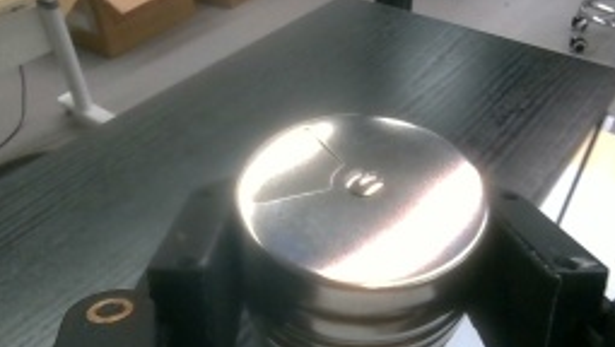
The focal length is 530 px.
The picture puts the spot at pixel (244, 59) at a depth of 32.2 cm.
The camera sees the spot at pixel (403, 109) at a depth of 27.5 cm.
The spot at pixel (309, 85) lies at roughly 29.6 cm from the camera.
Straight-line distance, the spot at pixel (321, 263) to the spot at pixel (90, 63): 237.1 cm.
